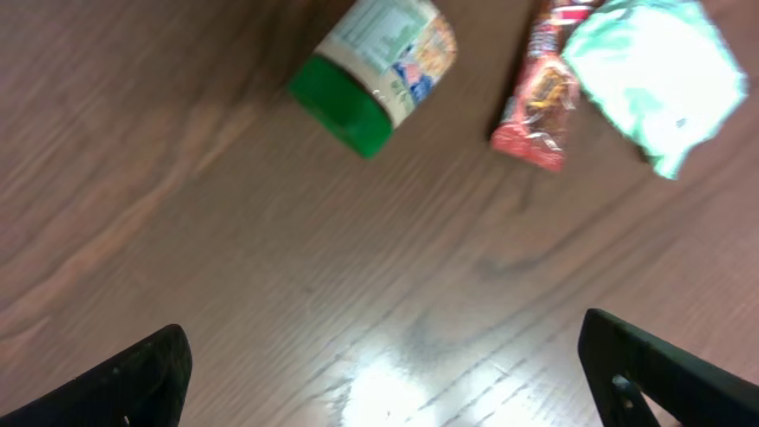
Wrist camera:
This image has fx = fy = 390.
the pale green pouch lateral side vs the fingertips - right
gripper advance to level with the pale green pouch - 7.6 inches
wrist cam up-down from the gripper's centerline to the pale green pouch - up: 2.4 inches
